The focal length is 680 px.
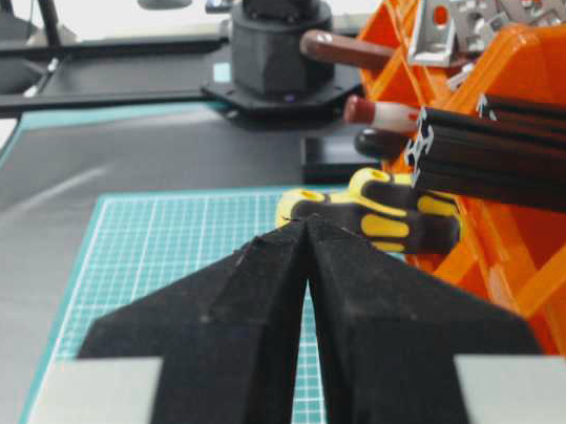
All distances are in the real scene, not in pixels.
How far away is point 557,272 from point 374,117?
0.266m

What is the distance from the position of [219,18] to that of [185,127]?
13.46 inches

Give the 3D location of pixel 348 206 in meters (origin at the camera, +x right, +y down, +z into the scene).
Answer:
(0.031, -0.003, 0.325)

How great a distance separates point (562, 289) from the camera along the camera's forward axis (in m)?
0.170

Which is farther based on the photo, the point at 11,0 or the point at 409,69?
the point at 11,0

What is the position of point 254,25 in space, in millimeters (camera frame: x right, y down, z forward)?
(-30, -197, 723)

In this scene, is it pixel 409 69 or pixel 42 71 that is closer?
pixel 409 69

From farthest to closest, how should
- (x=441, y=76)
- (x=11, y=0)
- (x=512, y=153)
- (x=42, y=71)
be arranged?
1. (x=11, y=0)
2. (x=42, y=71)
3. (x=441, y=76)
4. (x=512, y=153)

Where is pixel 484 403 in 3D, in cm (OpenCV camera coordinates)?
(2.0, 1.9, 6.7)

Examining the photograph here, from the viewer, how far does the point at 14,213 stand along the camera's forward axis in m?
0.654

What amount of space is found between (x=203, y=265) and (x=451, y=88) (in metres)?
0.350

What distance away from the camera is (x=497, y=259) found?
0.206m

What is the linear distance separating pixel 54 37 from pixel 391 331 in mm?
927

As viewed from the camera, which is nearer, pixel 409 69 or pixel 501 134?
pixel 501 134

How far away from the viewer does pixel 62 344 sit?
1.709ft

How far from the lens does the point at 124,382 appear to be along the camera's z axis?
7.0 centimetres

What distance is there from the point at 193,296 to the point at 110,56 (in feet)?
2.875

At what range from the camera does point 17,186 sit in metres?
0.686

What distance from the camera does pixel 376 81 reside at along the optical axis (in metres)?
0.495

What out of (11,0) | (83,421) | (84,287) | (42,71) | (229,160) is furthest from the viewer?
(11,0)

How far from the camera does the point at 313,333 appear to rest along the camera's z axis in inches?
20.13

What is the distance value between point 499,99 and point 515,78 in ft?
0.035

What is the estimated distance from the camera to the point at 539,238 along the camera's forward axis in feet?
0.764
